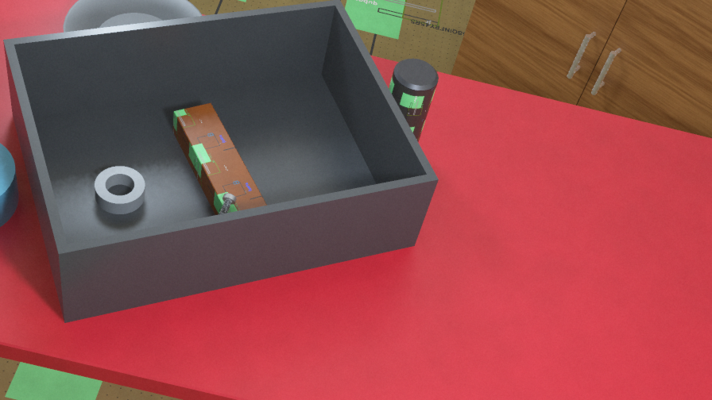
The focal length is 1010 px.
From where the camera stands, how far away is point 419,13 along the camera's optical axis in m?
2.603

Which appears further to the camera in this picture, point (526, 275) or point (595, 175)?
point (595, 175)

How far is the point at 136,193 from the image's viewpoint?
1.128 metres

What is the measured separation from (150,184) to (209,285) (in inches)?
6.27

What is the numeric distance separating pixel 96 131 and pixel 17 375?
29.59 inches

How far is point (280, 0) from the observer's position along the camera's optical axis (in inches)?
100.06

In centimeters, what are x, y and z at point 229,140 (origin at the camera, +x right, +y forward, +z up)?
(-14.8, 117.7, 6.9)

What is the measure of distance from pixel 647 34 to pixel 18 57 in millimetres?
1229

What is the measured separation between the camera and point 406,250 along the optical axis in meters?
1.171

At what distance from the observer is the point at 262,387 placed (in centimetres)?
102.6

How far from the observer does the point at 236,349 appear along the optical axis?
1.049 metres

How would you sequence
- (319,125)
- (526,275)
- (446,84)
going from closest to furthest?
(526,275) → (319,125) → (446,84)

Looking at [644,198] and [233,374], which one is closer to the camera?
[233,374]

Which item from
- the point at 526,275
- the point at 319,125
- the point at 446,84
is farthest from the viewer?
the point at 446,84

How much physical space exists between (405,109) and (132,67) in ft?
1.074

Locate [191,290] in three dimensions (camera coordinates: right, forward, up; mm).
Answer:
(-174, 1074, -96)

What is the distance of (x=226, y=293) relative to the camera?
1091mm

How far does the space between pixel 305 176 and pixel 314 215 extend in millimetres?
168

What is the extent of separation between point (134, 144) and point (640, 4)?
1.096 meters

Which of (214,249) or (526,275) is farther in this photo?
(526,275)

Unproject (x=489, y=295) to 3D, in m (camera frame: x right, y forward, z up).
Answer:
(0.151, 1.150, -0.109)

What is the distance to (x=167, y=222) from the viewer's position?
1.133m

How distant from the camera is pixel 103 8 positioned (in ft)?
4.354
